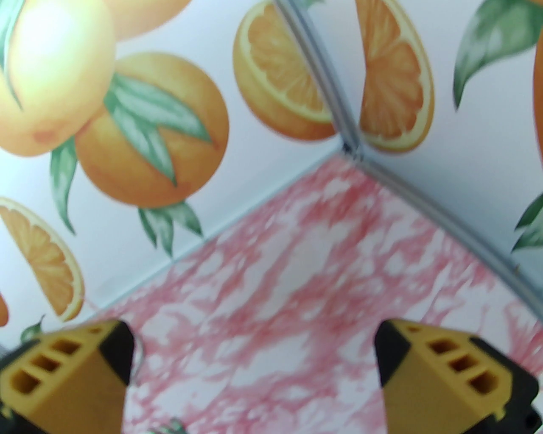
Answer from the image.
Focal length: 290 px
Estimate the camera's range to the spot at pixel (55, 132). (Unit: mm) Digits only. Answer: 368
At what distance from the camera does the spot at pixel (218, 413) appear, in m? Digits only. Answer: 0.268
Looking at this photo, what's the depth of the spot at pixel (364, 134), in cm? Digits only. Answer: 50.5
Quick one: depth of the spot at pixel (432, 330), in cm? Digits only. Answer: 7.1
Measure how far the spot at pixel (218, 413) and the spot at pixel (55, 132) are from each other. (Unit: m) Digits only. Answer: 0.483
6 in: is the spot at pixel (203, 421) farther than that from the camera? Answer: yes
